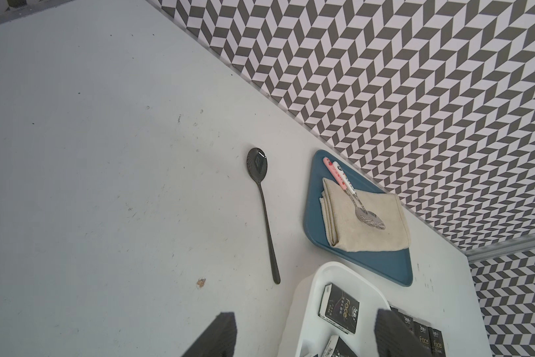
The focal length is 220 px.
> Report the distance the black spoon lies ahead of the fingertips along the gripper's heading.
30.3 cm
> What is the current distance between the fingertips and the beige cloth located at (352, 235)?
36.5 cm
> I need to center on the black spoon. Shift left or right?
left
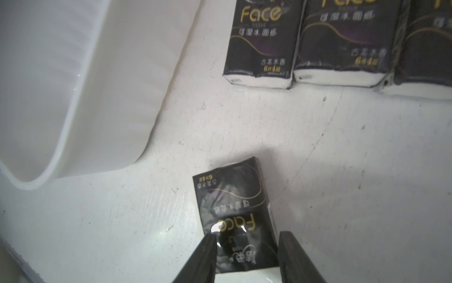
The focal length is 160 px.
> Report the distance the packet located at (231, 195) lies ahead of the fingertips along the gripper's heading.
0.6 cm
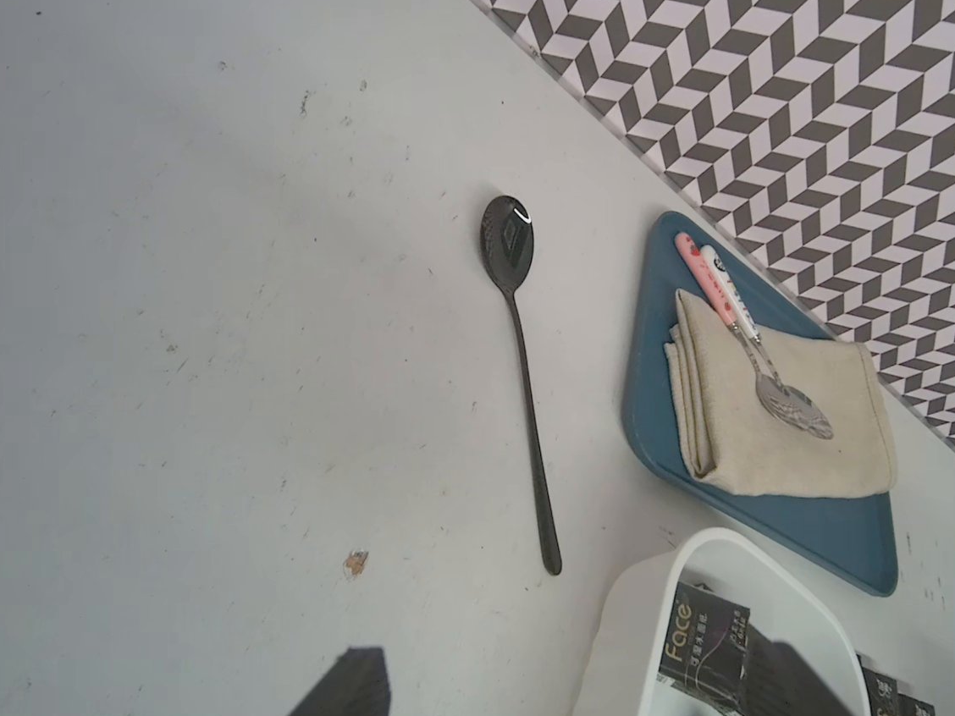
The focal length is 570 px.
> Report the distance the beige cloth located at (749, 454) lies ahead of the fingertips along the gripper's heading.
26.6 cm
